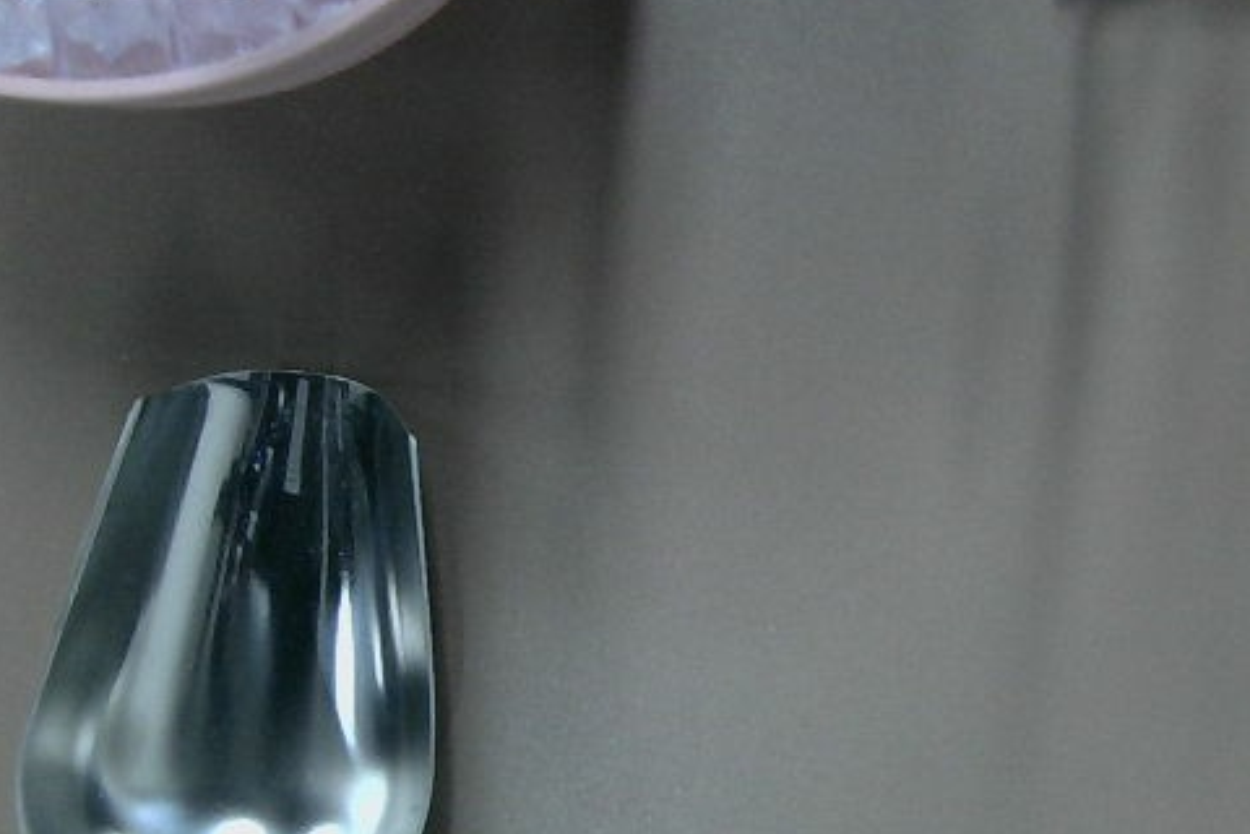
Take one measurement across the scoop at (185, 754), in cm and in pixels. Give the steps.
Real size ≈ 9.7 cm
Edges: (36, 708), (419, 828)
Size in the image = √((419 − 36)² + (828 − 708)²) = 401 px
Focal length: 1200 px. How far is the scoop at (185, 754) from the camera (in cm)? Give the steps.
Distance = focal length × real size / size in the image = 1200 × 9.7 / 401 = 29.0 cm
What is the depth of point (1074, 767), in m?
0.336
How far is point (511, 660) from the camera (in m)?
0.327
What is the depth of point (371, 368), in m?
0.317
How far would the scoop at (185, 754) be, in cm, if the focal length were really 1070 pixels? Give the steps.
Distance = focal length × real size / size in the image = 1070 × 9.7 / 401 = 25.9 cm
